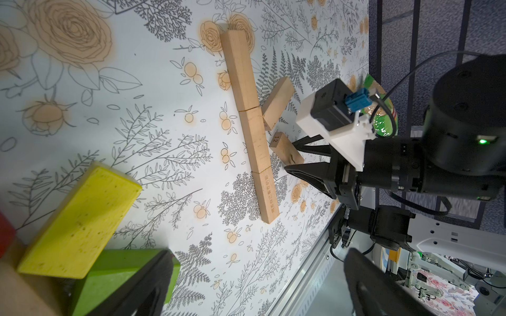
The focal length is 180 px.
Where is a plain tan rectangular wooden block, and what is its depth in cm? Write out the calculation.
Pixel: (282, 93)
Opposite edges: (267, 98), (285, 108)
Size in pixels = √((285 − 267)² + (108 − 98)²) = 21 px
True size ≈ 2.9 cm
Distance from the camera = focal length × true size ÷ size in pixels = 180 × 2.9 ÷ 21 = 24.9 cm
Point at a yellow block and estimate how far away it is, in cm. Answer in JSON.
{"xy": [62, 253], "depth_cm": 9.9}
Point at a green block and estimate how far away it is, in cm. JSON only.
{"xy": [116, 265], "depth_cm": 12.3}
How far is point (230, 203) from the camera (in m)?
0.22
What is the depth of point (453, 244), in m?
0.34
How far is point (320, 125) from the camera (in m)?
0.17
